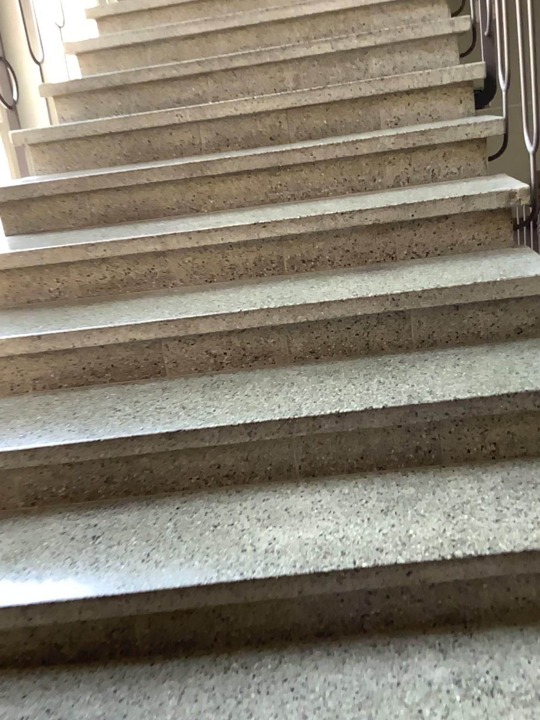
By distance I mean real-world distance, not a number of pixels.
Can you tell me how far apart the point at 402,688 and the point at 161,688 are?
40 centimetres

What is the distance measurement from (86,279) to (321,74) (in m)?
1.21

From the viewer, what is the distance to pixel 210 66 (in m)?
2.85

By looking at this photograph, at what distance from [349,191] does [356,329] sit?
24.6 inches

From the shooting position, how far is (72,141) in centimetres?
268

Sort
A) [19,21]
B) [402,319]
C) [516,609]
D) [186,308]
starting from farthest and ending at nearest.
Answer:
1. [19,21]
2. [186,308]
3. [402,319]
4. [516,609]

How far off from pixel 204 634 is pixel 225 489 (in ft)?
1.10

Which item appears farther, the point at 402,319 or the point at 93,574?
the point at 402,319

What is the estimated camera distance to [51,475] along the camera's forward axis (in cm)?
163

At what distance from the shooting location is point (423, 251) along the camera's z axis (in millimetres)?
2009

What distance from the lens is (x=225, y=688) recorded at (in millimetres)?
1269

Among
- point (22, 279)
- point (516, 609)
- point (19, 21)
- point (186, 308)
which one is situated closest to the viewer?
point (516, 609)

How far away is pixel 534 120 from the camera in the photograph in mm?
1861

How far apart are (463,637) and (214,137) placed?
1.84 metres

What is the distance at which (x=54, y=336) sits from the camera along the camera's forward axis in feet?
6.17

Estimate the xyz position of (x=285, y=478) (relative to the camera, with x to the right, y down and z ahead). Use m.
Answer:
(0.03, 0.25, 1.61)

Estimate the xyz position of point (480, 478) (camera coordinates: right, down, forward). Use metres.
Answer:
(0.42, 0.24, 1.50)

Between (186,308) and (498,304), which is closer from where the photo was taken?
(498,304)

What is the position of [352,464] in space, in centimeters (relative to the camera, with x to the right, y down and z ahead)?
(17, 22, 159)

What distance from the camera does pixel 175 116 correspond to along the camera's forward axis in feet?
8.66

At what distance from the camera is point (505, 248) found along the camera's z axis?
1970 millimetres

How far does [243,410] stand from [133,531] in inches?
12.8

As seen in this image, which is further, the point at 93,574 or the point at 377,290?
the point at 377,290
